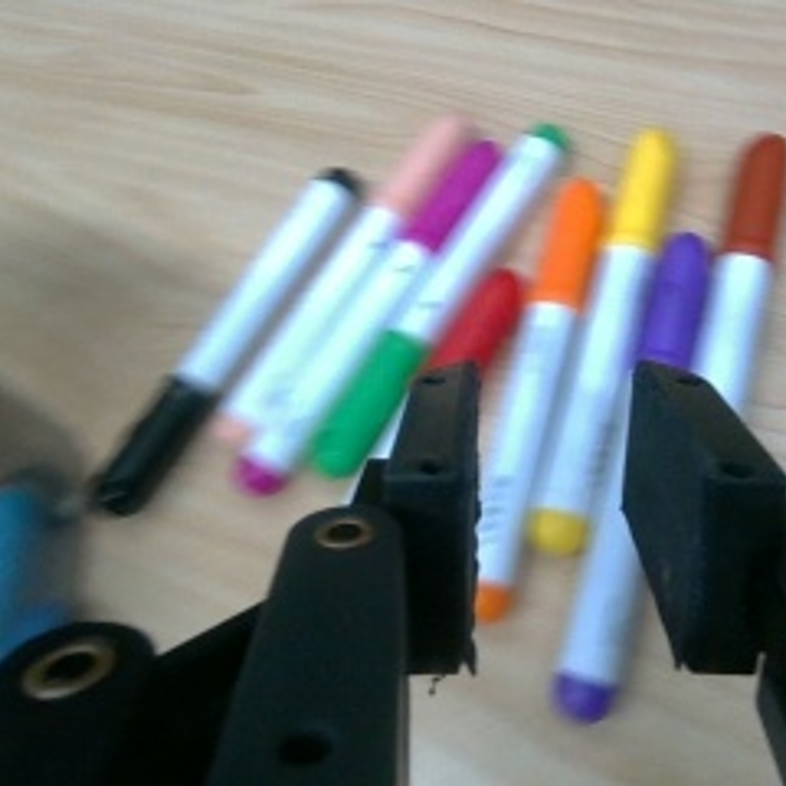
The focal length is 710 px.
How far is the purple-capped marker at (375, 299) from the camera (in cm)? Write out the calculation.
Actual span ≈ 13.2 cm
Edge pixels: (247, 490), (481, 142)
Apparent span = √((481 − 247)² + (490 − 142)²) = 419 px
Depth = focal length × actual span / apparent span = 710 × 13.2 / 419 = 22.4 cm
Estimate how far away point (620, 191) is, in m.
0.233
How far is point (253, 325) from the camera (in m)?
0.228
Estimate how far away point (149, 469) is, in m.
0.214
